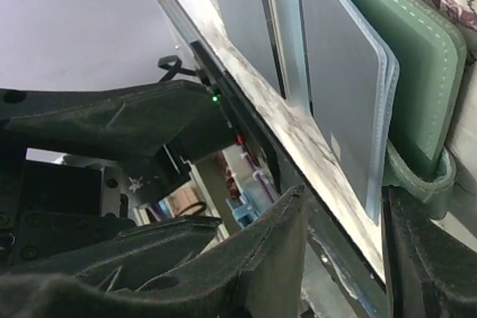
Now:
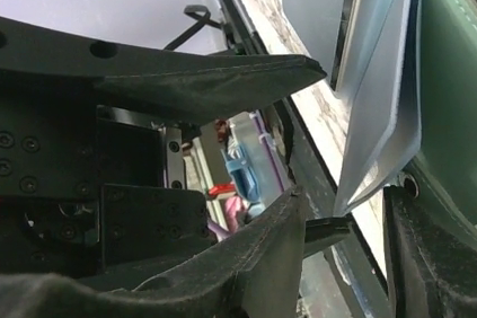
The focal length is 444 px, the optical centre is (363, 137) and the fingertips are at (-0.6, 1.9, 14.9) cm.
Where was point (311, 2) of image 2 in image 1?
[243, 15]
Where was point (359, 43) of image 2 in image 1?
[289, 39]
